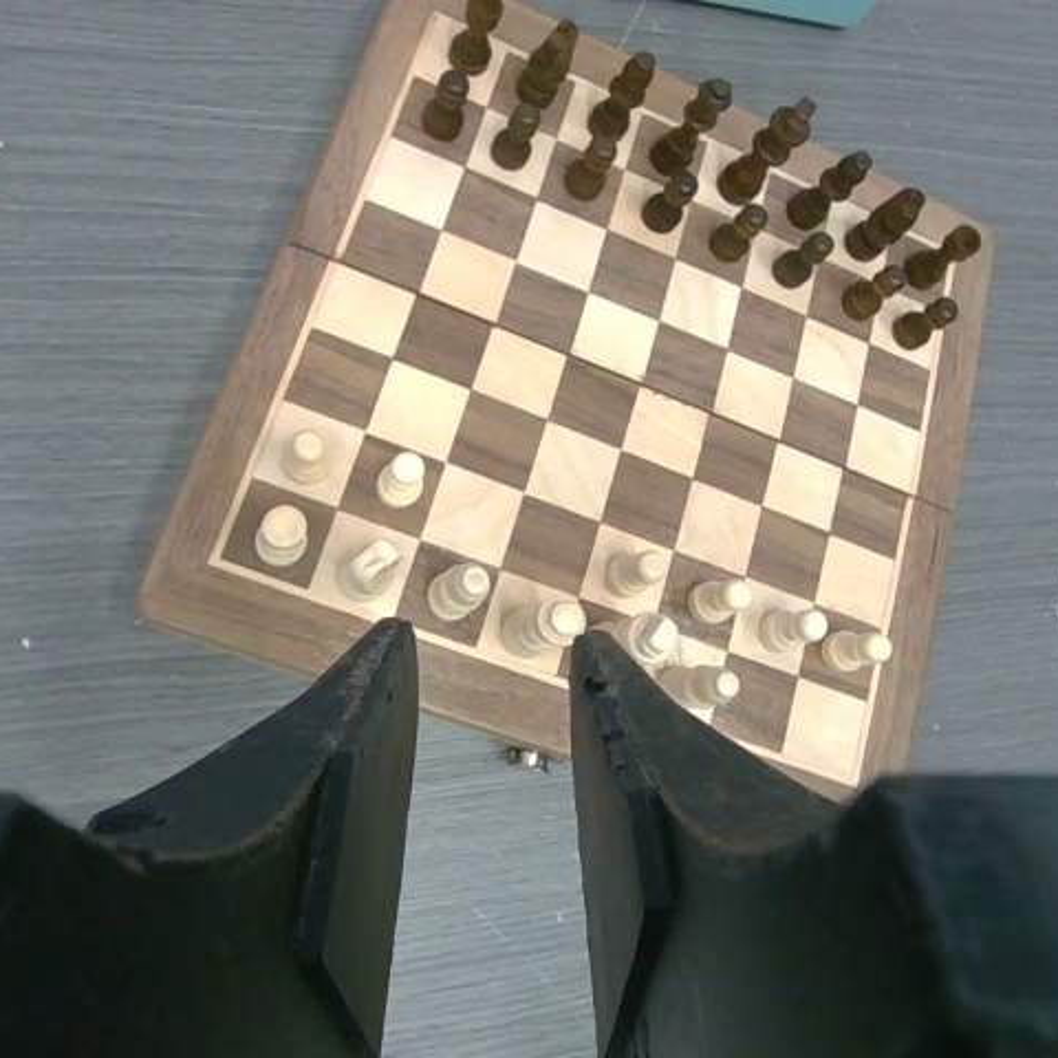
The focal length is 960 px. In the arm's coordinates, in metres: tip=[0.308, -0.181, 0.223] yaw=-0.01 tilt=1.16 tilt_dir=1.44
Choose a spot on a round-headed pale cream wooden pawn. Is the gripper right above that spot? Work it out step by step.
Round-headed pale cream wooden pawn: at (851, 649)
Where the gripper would land: (341, 735)
Offset right in the image ≈ 0.183 m
Offset up in the image ≈ 0.032 m
Image right, in the arm's axes = (cos(yaw), sin(yaw)) = (cos(-0.01), sin(-0.01)) = (1.000, -0.010)
Image up, in the arm's axes = (-sin(yaw), cos(yaw)) = (0.010, 1.000)
Move = offset right × image right + offset up × image up = 0.183 × (1.000, -0.010) + 0.032 × (0.010, 1.000) = (0.183, 0.030) m
Target = tip + move = (0.308, -0.181) + (0.183, 0.030) = (0.491, -0.151) m
Distance to move = √(0.183² + 0.030²) = 0.185 m
Lined up (within 0.02 m)? 0.185 ≥ 0.02, so no
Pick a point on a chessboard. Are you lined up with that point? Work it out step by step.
Chessboard: at (631, 402)
Where the gripper would land: (341, 735)
Offset right in the image ≈ 0.102 m
Offset up in the image ≈ 0.126 m
Image right, in the arm's axes = (cos(yaw), sin(yaw)) = (cos(-0.01), sin(-0.01)) = (1.000, -0.010)
Image up, in the arm's axes = (-sin(yaw), cos(yaw)) = (0.010, 1.000)
Move = offset right × image right + offset up × image up = 0.102 × (1.000, -0.010) + 0.126 × (0.010, 1.000) = (0.103, 0.125) m
Target = tip + move = (0.308, -0.181) + (0.103, 0.125) = (0.411, -0.056) m
Distance to move = √(0.103² + 0.125²) = 0.162 m
Lined up (within 0.02 m)? 0.162 ≥ 0.02, so no
